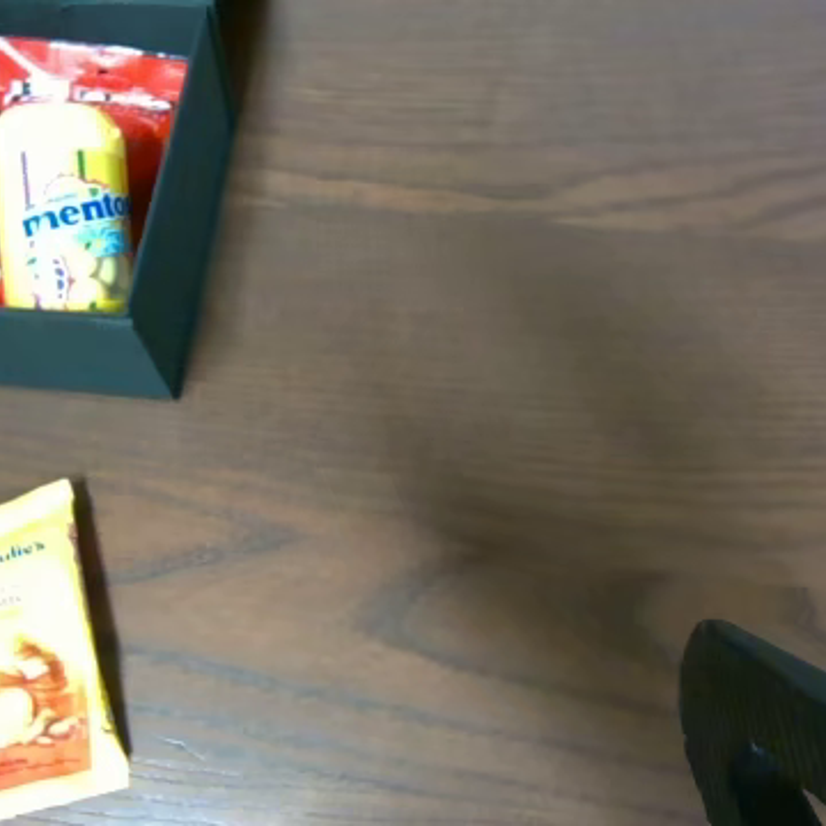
(1) Straight-line distance, gripper fingertips to the yellow packet at x=37, y=758? Tell me briefly.
Solution: Approximately 0.234 m.
